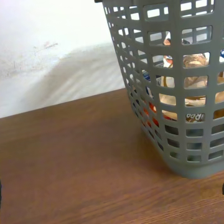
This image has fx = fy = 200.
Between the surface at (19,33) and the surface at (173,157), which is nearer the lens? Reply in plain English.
Between the surface at (19,33) and the surface at (173,157), the nearer to the camera turns out to be the surface at (173,157).

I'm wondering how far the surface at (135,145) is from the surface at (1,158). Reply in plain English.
The straight-line distance between the surface at (1,158) and the surface at (135,145) is 11 inches.

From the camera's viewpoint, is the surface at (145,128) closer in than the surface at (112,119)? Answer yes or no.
yes

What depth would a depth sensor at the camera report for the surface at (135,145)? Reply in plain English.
The camera depth at the surface at (135,145) is 15 inches.

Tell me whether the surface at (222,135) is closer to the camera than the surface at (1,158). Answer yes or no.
yes

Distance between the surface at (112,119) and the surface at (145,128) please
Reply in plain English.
The distance from the surface at (112,119) to the surface at (145,128) is 5 inches.

